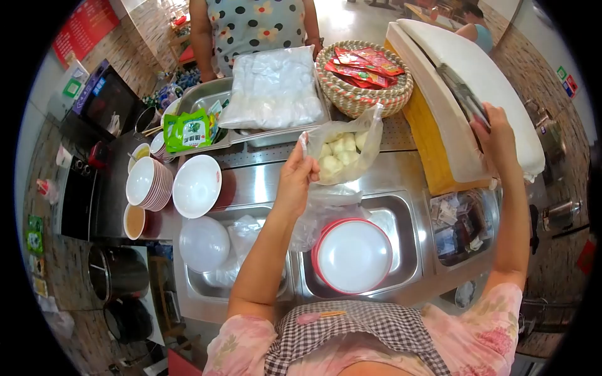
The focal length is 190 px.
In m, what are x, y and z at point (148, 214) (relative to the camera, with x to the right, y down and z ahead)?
(-0.601, 0.093, 0.537)

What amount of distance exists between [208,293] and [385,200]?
1.897ft

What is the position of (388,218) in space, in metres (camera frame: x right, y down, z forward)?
(0.231, 0.086, 0.522)

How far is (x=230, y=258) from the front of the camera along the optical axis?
1.619 feet

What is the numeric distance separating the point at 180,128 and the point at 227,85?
0.239 metres

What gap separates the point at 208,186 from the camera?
50.9 centimetres

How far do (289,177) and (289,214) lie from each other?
0.205 feet

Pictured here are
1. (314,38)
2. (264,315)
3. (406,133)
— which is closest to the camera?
(264,315)

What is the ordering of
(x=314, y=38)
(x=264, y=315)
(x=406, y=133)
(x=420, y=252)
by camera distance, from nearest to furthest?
(x=264, y=315), (x=420, y=252), (x=406, y=133), (x=314, y=38)

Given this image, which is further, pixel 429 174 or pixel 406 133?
pixel 406 133

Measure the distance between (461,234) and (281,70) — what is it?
78.8 centimetres

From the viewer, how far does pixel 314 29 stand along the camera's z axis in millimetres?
710

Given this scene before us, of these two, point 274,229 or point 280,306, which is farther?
point 280,306

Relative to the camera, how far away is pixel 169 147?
0.483 metres

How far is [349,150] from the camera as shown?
1.608 ft

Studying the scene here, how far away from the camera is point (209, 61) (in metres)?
0.642

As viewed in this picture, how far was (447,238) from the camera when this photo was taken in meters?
0.449

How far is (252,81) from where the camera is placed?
19.99 inches

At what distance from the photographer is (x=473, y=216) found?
0.481 metres

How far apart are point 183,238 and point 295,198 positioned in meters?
0.343

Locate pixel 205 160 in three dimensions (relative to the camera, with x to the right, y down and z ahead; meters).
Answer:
(-0.291, -0.081, 0.485)

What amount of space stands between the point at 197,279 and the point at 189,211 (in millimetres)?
201

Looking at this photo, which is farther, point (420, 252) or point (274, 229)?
point (420, 252)
